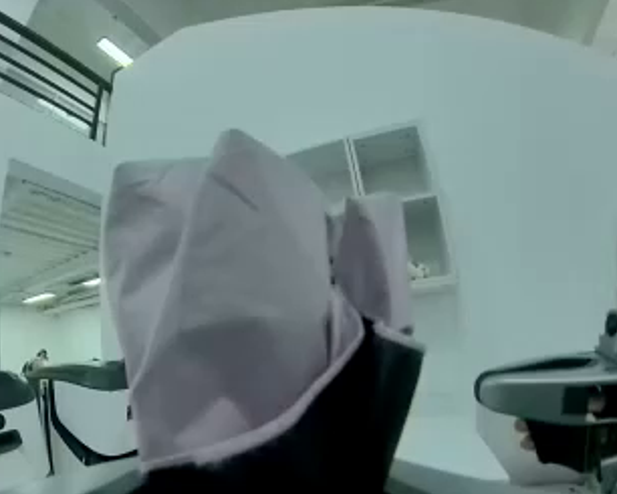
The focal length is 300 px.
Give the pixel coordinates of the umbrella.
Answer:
[226,327]

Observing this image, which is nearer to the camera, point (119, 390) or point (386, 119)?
point (119, 390)

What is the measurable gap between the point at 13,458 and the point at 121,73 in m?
3.05

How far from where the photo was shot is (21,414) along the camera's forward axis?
2.003 feet

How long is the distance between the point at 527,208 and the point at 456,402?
0.77 metres

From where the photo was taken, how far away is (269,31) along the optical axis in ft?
5.91

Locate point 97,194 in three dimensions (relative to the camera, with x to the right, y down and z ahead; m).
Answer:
(-1.548, -0.451, 1.960)

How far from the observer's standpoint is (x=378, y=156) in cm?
131.0

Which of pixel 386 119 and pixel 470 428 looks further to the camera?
pixel 386 119

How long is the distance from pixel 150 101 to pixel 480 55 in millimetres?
2106

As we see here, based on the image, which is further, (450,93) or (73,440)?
(450,93)

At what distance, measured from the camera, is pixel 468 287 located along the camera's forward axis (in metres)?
1.02

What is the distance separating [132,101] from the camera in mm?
2146

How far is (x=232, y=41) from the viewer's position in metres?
1.90

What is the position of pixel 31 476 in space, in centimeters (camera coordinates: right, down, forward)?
(-87.8, 72.6, 54.9)

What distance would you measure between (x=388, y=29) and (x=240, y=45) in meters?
0.93

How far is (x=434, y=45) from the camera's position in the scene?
1.39 m

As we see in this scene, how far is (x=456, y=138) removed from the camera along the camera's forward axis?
47.31 inches
